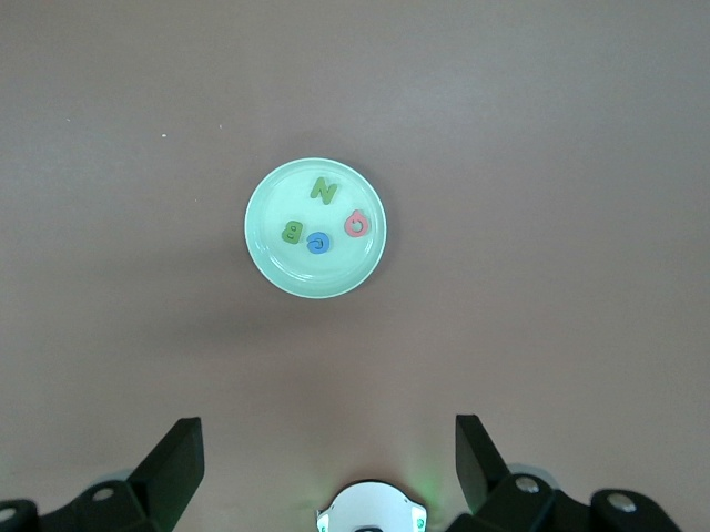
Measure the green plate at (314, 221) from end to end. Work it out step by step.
Actual span ~ 19.5 cm
Opposite edges: (245, 228), (385, 228)
Span in pixels = 385 - 245 = 140 px
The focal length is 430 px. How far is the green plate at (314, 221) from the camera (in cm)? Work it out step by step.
Distance from the camera = focal length * actual span / span in pixels = 430 * 19.5 / 140 = 59.9 cm
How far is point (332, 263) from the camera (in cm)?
63.3
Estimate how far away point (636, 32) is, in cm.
55.7
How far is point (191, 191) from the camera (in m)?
0.615
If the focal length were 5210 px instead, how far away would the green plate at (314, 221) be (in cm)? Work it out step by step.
Distance from the camera = focal length * actual span / span in pixels = 5210 * 19.5 / 140 = 725.7 cm
